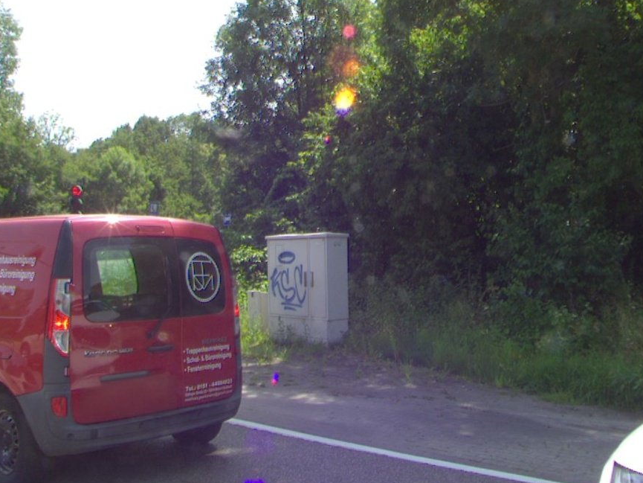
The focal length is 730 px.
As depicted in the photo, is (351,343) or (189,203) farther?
(189,203)

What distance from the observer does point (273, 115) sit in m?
19.2

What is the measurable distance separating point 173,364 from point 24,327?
1.02 metres

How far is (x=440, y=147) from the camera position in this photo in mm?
13084

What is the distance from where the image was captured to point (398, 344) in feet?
33.1

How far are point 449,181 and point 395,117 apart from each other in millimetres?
1780

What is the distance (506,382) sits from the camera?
8.41m

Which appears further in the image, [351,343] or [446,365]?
[351,343]

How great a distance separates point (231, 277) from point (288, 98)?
16046mm

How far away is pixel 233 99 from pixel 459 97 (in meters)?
7.16

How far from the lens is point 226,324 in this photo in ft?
17.9

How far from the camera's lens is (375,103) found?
12918 millimetres

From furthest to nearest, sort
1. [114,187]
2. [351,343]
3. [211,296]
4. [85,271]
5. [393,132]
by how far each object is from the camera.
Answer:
1. [114,187]
2. [393,132]
3. [351,343]
4. [211,296]
5. [85,271]

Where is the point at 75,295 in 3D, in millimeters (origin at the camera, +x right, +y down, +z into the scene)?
(-1553, 325, 4542)

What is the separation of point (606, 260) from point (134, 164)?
59.5 m

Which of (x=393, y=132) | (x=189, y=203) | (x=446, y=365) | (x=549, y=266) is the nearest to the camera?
(x=446, y=365)

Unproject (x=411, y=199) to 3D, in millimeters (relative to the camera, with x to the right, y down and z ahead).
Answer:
(1471, -659, 12094)

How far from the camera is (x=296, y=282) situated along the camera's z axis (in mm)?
11144

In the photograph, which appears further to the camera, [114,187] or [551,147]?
[114,187]

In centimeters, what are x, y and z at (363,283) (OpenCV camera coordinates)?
(77, 75, 1359)

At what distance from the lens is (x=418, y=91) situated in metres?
13.9

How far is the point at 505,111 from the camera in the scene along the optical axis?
1467 centimetres

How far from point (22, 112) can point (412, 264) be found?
229 ft
